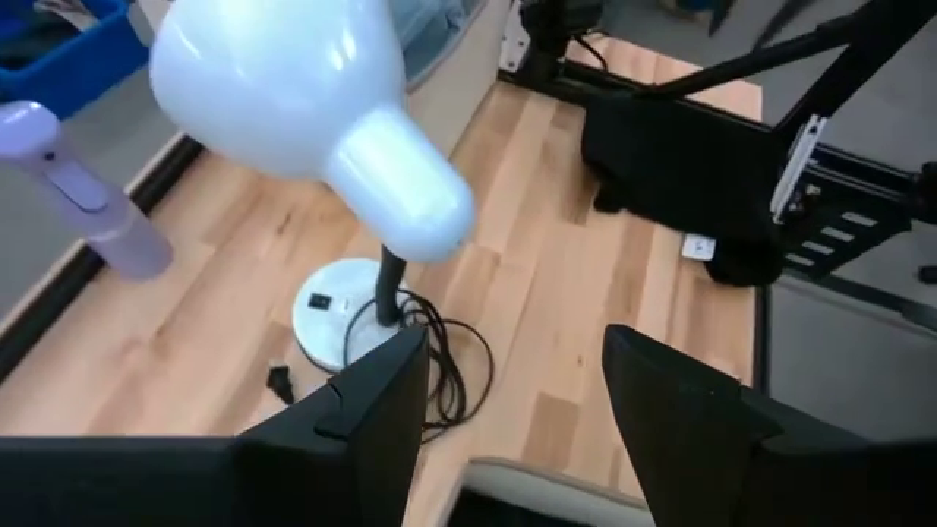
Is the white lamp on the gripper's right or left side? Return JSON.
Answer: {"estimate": "left"}
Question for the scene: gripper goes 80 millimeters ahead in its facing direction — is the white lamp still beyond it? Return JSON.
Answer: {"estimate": true}
